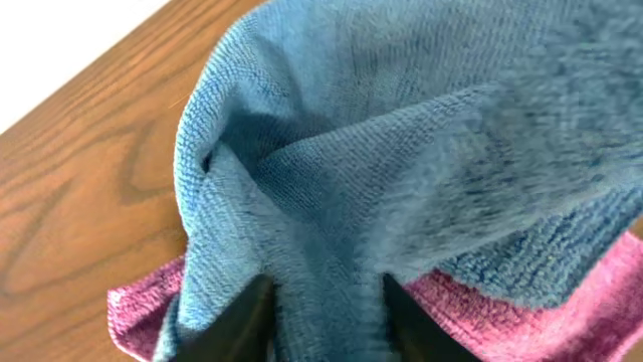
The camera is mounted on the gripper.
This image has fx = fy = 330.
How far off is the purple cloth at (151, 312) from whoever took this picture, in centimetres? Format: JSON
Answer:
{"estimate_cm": 15.9}
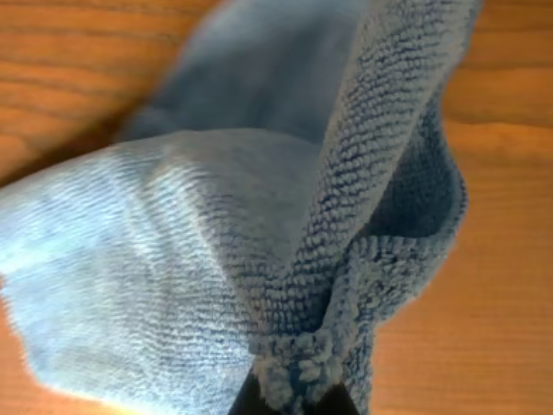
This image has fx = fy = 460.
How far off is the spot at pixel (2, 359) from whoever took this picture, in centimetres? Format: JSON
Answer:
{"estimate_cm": 28.1}
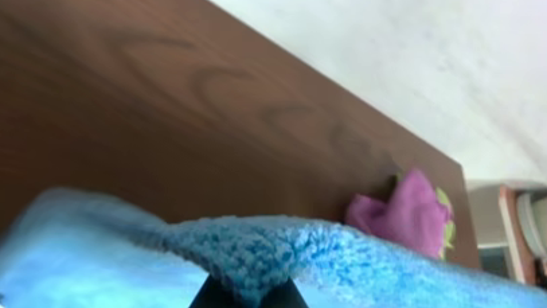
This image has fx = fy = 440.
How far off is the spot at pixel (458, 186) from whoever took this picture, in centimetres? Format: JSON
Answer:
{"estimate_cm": 97.9}
